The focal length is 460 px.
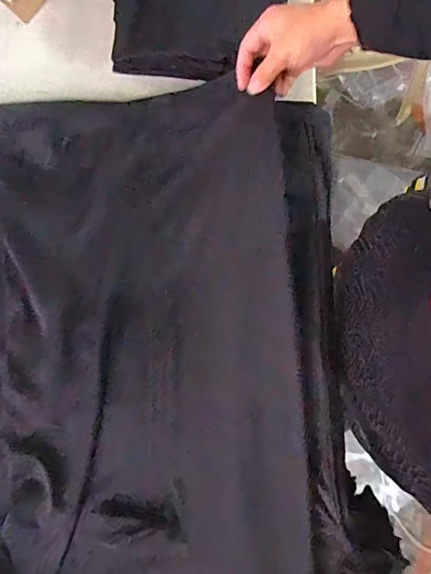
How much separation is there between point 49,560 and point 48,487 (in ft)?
0.248

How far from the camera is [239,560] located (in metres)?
0.531

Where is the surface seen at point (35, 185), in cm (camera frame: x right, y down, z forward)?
(-21.1, -12.7, 56.5)

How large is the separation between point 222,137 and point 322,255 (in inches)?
7.64

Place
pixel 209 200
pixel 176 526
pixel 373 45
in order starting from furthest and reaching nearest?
pixel 209 200 → pixel 176 526 → pixel 373 45

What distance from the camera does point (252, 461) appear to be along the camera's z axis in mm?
566

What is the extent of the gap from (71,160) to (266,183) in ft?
0.798

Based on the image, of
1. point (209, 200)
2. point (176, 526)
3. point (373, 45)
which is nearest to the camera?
point (373, 45)

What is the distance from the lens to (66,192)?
0.568 metres

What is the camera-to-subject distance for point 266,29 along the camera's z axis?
46.6 cm

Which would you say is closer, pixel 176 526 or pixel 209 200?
pixel 176 526

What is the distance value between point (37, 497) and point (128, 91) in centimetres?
50.5

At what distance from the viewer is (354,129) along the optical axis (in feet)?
4.466

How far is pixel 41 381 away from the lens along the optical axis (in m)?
0.567

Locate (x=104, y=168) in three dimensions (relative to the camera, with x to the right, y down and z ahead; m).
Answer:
(-0.133, -0.151, 0.570)

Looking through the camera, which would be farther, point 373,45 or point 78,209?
point 78,209

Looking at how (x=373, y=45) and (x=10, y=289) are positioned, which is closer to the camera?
(x=373, y=45)

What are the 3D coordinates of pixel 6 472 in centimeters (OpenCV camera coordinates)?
(-22.5, 19.7, 56.3)

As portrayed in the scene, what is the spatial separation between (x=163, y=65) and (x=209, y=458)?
19.60 inches

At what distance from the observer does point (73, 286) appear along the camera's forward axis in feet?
1.912

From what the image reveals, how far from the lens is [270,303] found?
622mm

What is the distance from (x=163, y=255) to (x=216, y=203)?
3.86 inches

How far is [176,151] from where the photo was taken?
571 millimetres
